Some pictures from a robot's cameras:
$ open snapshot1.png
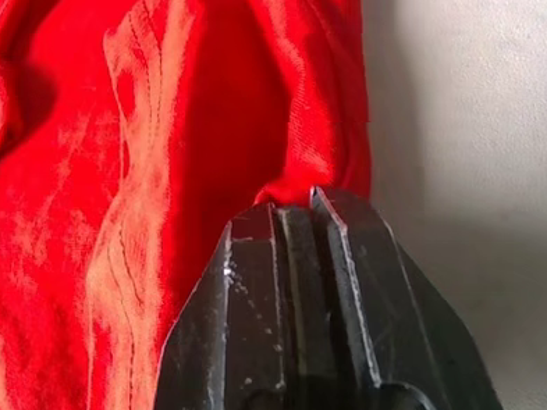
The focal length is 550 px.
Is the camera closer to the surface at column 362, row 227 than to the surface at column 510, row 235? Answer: Yes
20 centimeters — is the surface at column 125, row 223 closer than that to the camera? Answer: Yes
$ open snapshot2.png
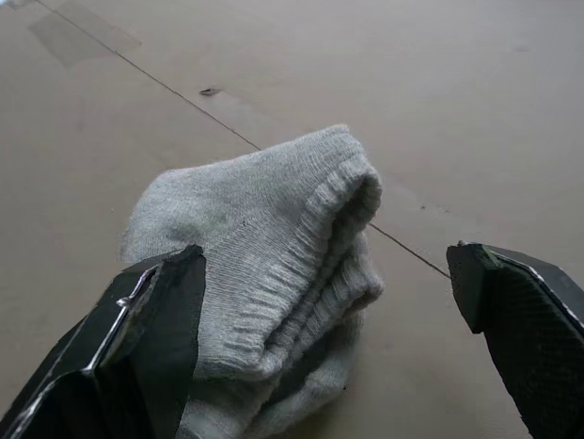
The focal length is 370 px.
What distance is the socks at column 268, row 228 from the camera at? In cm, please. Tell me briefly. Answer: Estimated at 10.8 centimeters.
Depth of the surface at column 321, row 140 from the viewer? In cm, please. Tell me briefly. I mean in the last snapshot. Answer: Somewhere near 11.1 centimeters.
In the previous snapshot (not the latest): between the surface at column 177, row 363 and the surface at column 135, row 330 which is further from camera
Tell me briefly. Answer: The surface at column 135, row 330.
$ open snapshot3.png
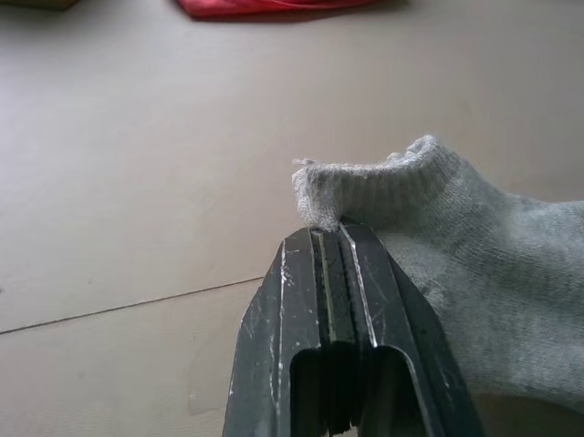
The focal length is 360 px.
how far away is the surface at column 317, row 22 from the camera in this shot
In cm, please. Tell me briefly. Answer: The camera is 26.4 centimeters from the surface at column 317, row 22.
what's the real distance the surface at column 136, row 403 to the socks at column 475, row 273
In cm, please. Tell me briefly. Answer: Roughly 11.3 centimeters in a straight line.
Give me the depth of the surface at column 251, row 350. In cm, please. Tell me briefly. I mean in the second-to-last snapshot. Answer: The depth is 9.4 centimeters.
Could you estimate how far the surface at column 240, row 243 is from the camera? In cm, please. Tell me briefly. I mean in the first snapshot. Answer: It's 7.2 centimeters away.
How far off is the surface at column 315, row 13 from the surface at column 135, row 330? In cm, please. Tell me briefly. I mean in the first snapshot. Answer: I'd say 8.3 centimeters.
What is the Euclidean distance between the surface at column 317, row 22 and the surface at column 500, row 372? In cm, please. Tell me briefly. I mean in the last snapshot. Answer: My estimate is 25.5 centimeters.
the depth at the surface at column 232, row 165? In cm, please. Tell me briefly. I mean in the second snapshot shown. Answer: 12.9 centimeters, roughly.
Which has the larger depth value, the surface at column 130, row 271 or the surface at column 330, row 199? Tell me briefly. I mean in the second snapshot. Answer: The surface at column 330, row 199 lies farther out.
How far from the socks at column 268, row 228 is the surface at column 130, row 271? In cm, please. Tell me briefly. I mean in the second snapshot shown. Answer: It comes to 4.2 centimeters.
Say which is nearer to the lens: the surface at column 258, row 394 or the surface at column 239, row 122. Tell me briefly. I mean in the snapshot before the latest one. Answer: The surface at column 258, row 394 is closest.
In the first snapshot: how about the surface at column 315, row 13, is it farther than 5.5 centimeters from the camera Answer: Yes
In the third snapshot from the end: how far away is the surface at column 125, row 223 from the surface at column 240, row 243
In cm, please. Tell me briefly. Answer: roughly 5.6 centimeters
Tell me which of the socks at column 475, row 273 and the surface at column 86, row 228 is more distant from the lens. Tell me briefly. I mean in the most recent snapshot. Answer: The surface at column 86, row 228 is deeper.
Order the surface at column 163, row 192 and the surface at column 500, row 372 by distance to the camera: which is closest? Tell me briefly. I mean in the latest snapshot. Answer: The surface at column 500, row 372.
